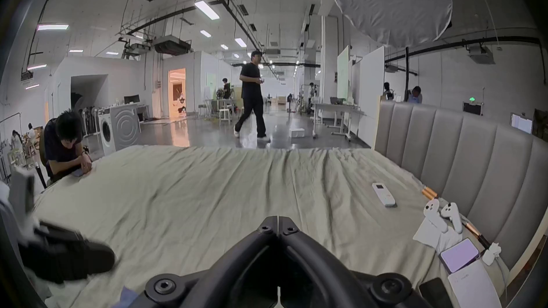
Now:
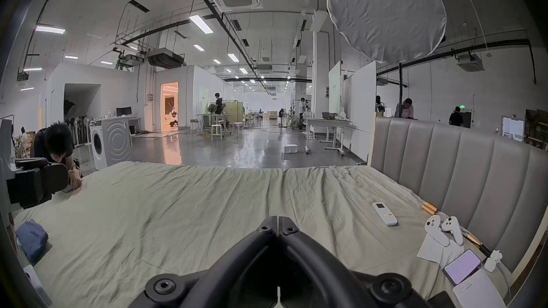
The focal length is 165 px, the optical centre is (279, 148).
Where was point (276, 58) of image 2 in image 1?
[285, 42]
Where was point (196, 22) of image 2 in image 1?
[202, 9]
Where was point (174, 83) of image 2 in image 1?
[181, 70]
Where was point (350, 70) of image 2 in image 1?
[359, 55]
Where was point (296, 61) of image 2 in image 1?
[305, 46]
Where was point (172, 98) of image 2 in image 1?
[179, 85]
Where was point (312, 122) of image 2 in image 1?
[320, 106]
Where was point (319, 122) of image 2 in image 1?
[327, 107]
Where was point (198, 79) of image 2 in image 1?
[205, 65]
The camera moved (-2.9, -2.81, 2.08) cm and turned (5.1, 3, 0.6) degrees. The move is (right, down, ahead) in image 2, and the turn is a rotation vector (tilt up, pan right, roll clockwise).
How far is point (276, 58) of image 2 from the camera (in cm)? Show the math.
Match in image 1: (285, 42)
Lens distortion: too large to triangulate
Depth ≈ 734.9 cm
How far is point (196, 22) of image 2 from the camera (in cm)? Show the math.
Match in image 1: (202, 9)
Lens distortion: too large to triangulate
Depth ≈ 323.9 cm
